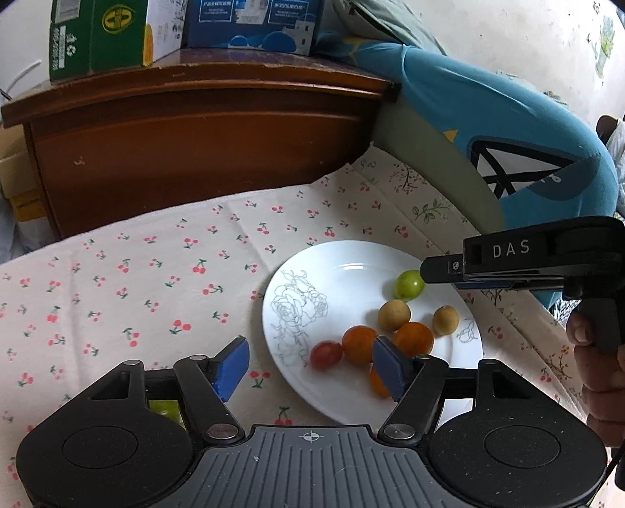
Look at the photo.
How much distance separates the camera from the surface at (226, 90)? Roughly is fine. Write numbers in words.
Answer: twenty-nine centimetres
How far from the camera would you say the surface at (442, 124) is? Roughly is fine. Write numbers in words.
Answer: thirty centimetres
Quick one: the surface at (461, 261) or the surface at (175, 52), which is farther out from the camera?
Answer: the surface at (175, 52)
